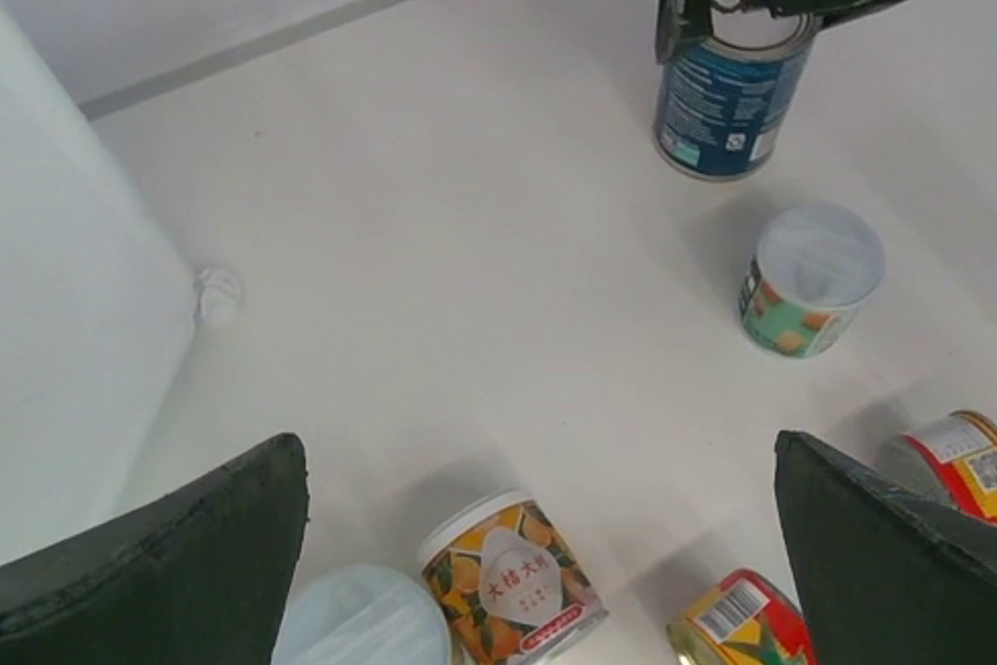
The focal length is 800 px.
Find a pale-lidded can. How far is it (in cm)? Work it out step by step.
Pixel: (506, 578)
Endpoints: (463, 513), (554, 656)
Span in the image = sqrt((554 - 463)^2 + (656 - 513)^2) = 169 px
Actual span ≈ 7.4 cm
Distance from the camera = focal length * actual span / span in the image = 800 * 7.4 / 169 = 35.0 cm
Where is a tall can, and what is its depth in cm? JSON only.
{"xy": [728, 88], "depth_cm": 46.7}
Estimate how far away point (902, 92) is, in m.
0.573
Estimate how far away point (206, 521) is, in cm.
10.6
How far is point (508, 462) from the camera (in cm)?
44.4
